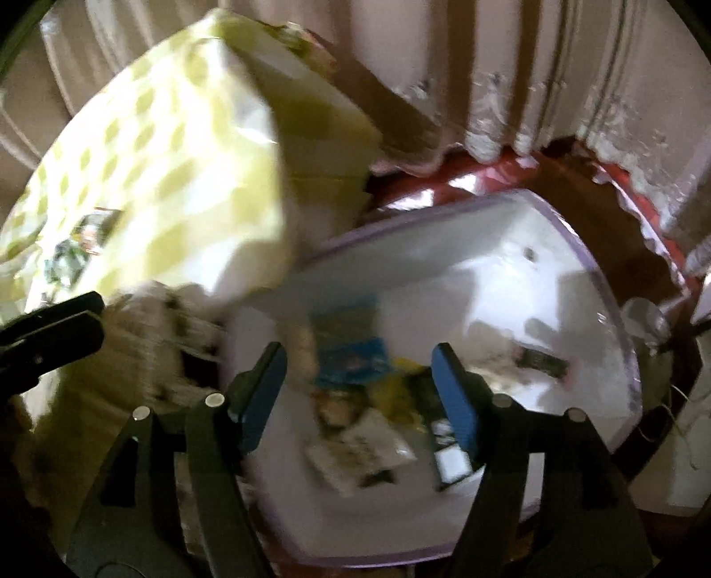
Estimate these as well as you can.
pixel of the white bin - (511, 285)
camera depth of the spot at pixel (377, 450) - 21.6 cm.
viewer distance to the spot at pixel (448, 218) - 22.5 cm.
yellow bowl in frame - False.
